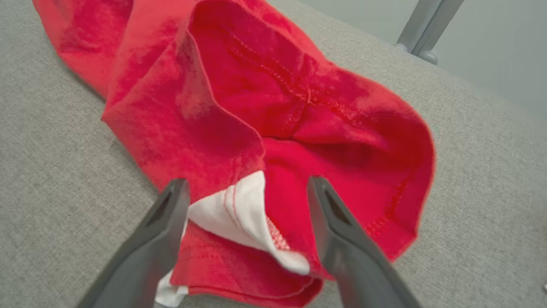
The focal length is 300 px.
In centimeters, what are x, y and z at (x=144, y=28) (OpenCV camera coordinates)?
(-7.0, -6.8, 15.5)

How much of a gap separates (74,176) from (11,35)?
17.6 cm

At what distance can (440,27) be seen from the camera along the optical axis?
1.857ft

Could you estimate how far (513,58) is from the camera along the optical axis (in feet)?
1.77

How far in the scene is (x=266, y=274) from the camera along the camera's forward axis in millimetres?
126

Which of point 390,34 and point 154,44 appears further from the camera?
point 390,34

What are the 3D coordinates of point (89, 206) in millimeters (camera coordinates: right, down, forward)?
(-97, 28, 145)

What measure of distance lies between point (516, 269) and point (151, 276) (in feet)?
0.64

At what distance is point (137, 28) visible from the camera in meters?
0.16

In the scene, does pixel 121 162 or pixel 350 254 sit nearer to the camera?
pixel 350 254

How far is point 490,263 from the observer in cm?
17.1

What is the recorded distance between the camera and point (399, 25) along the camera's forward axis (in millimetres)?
590

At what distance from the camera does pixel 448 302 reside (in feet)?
0.49

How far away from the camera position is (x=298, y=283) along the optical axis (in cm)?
12.3

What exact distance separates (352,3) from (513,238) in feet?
1.78

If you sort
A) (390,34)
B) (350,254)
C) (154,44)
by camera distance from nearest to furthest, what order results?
(350,254) → (154,44) → (390,34)

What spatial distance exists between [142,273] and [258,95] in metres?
0.10
